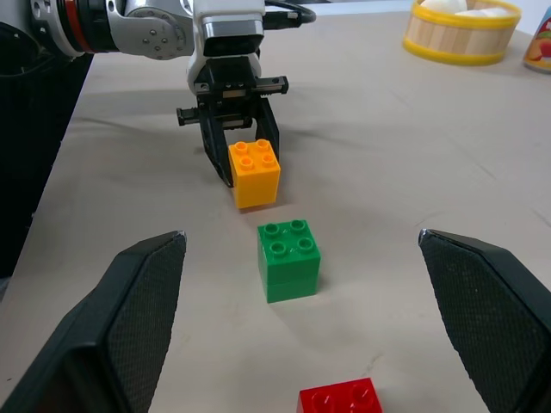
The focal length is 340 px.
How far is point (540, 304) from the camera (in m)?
0.062
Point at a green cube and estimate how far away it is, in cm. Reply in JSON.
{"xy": [288, 259], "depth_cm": 19.2}
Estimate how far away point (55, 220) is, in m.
0.256
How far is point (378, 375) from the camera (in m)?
0.178
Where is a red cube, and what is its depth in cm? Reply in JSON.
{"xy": [340, 398], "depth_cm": 14.0}
